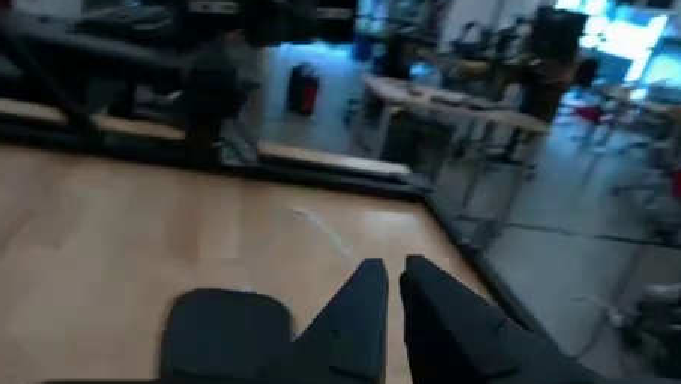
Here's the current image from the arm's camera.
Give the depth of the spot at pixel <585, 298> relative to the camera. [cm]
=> 238.9cm
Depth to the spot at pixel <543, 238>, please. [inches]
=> 118.4in
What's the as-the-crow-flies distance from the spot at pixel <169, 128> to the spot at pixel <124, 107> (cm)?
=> 23.8cm
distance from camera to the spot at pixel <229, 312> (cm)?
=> 21.4cm
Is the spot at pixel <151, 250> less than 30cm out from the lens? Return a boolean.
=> false
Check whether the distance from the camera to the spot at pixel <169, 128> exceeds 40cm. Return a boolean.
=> true
